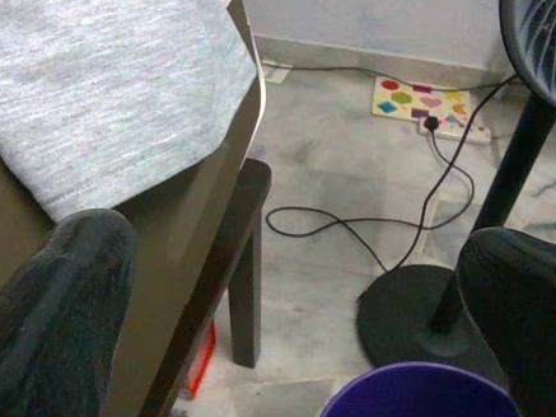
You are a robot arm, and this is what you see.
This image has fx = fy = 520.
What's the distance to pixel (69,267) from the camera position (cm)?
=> 7 centimeters
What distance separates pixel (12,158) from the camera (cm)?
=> 19 centimeters
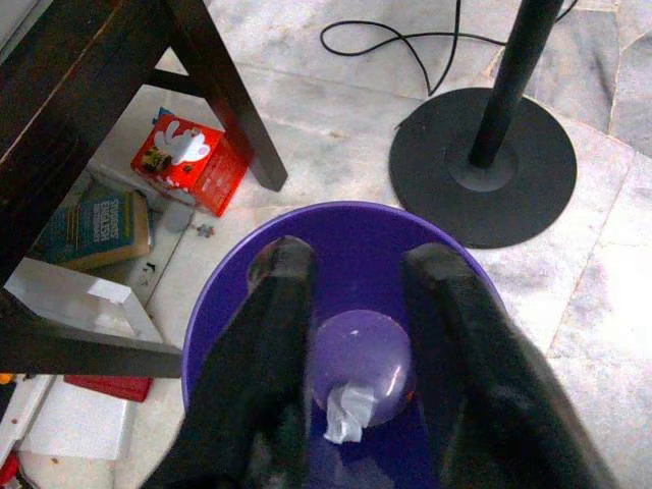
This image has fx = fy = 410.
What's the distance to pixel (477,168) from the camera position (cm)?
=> 68 centimeters
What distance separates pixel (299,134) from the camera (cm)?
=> 77 centimeters
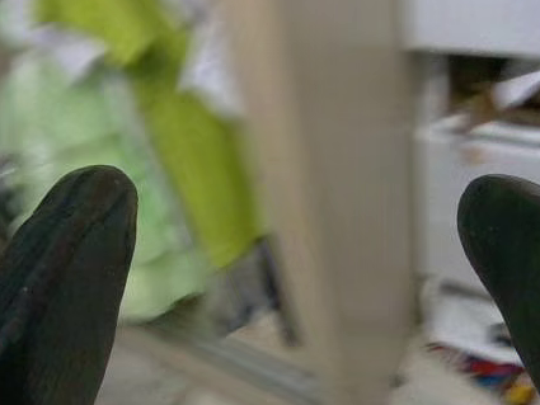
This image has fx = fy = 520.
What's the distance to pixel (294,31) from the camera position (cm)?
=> 35 centimeters
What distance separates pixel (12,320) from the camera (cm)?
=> 6 centimeters
